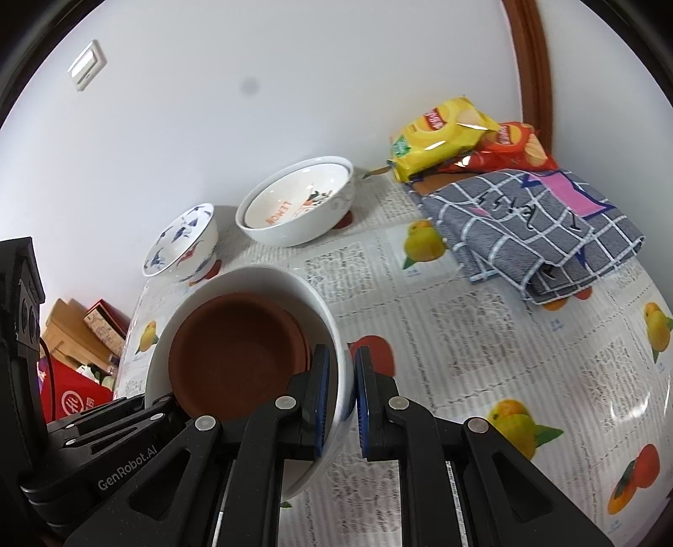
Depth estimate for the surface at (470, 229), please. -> 8.9in
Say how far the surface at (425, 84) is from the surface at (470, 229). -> 13.0in
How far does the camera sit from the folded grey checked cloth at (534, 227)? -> 9.0in
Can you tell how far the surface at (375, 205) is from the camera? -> 15.1in
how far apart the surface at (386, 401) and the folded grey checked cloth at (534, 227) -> 10.8in
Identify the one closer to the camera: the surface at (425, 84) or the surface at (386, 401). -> the surface at (386, 401)
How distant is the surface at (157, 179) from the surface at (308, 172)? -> 12.1in
